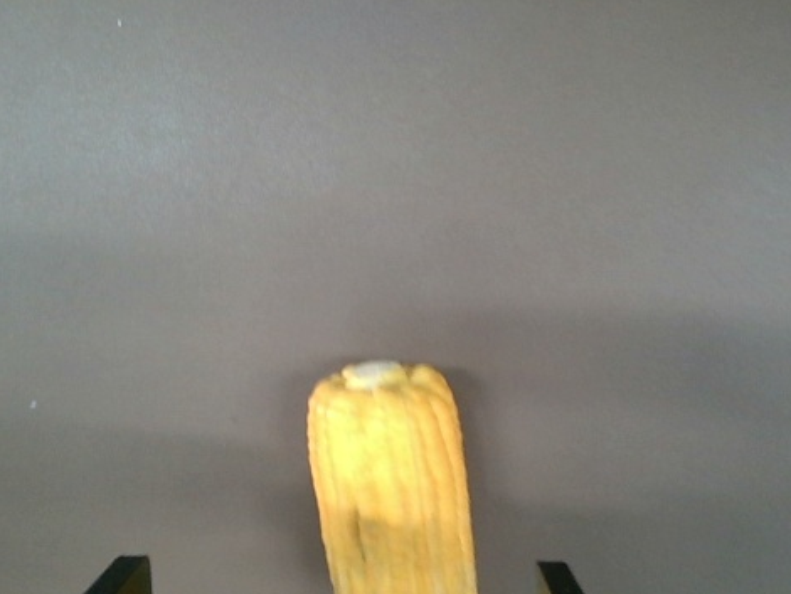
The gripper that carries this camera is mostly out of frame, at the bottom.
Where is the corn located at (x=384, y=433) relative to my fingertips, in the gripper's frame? right by 0.9 centimetres, up by 2.6 centimetres, forward by 4.2 centimetres
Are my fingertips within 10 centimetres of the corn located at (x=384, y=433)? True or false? true
